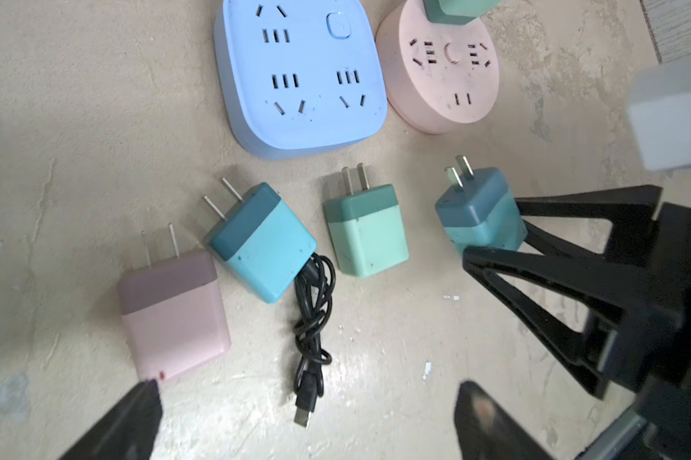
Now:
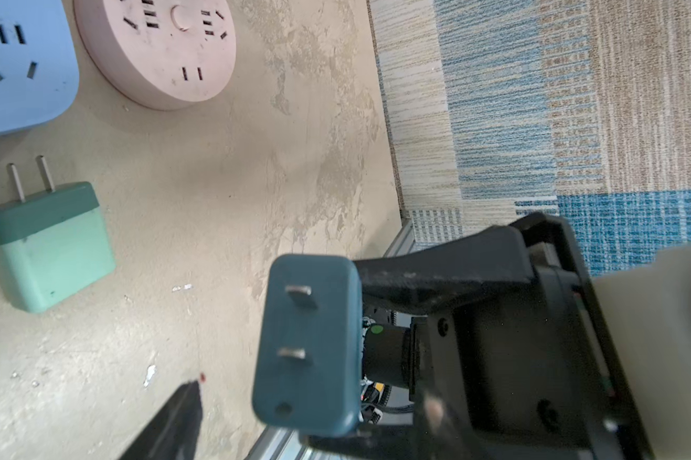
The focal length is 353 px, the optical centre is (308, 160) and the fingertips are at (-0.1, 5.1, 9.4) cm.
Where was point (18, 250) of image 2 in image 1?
[353, 227]
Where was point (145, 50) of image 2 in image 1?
[428, 81]
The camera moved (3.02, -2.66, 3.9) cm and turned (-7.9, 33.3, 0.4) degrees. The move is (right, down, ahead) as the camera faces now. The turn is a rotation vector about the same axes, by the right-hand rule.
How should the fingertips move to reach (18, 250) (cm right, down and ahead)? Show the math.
Same point in image 1: (353, 227)
Lens distortion: small
Without the rotation = (353, 227) rotated by (7.9, -33.3, -0.4) degrees = (137, 181)
Disparity in x = 137 - 18 = 119 px
Pixels from centre = 137 - 308 = -171 px
Depth = (focal length · move right - pixels from centre · move ahead) / disparity = (353 · 3.02 - (-171) · 3.9) / 119 = (1066.06 - (-666.9)) / 119 = 1732.96 / 119 = 14.6 cm
Right of the camera ≈ -12.0 cm
Down from the camera ≈ 3.5 cm
From the fingertips = (right, down, depth) - fingertips = (-12.0, 3.5, 14.6) - (-0.1, 5.1, 9.4) = (-11.9, -1.6, 5.2) cm
Between the fingers? no
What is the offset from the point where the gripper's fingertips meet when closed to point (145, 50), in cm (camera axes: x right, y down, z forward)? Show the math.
Same point in image 1: (428, 81)
Lens distortion: small
Without the rotation = (428, 81) rotated by (7.9, -33.3, -0.4) degrees = (216, 29)
Disparity in x = 216 - 145 = 71 px
Pixels from centre = 216 - 308 = -92 px
Depth = (focal length · move right - pixels from centre · move ahead) / disparity = (353 · 3.02 - (-92) · 3.9) / 71 = (1066.06 - (-358.8)) / 71 = 1424.86 / 71 = 20.1 cm
Right of the camera ≈ -9.3 cm
Down from the camera ≈ -5.9 cm
From the fingertips = (right, down, depth) - fingertips = (-9.3, -5.9, 20.1) - (-0.1, 5.1, 9.4) = (-9.2, -11.0, 10.7) cm
Between the fingers? no
